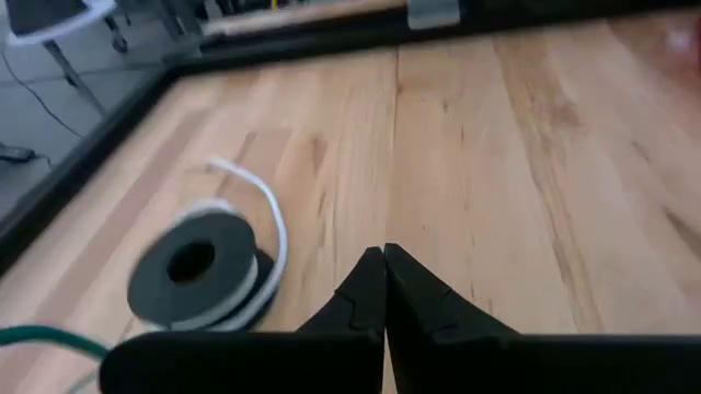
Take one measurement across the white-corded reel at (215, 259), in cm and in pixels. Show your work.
Real span ≈ 6.9 cm
Edges: (171, 228), (271, 298)
Apparent span = √((271 − 171)² + (298 − 228)²) = 122 px
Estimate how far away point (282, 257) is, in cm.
20.7
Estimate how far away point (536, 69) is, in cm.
29.4
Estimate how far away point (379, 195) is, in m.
0.232
